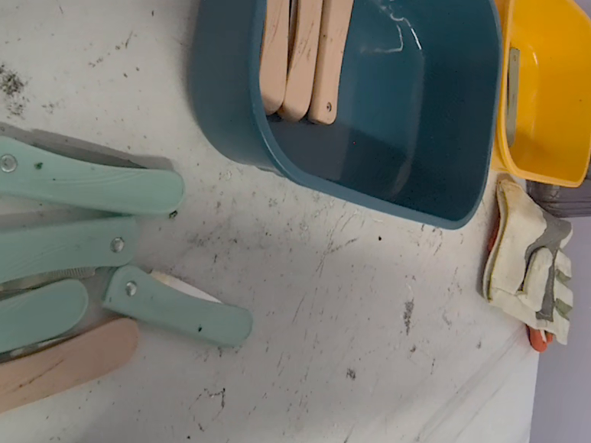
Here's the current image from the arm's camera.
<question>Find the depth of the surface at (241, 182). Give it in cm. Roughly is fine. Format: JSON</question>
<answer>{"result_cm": 30}</answer>
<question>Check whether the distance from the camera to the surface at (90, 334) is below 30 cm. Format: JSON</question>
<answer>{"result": true}</answer>
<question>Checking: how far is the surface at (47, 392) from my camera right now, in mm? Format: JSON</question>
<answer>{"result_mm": 221}</answer>
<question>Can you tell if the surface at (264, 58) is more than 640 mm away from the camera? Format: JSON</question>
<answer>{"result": false}</answer>
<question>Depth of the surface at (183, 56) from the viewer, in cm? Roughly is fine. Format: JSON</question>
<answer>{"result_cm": 26}</answer>
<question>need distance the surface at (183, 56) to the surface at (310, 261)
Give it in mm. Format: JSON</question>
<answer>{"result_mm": 155}</answer>
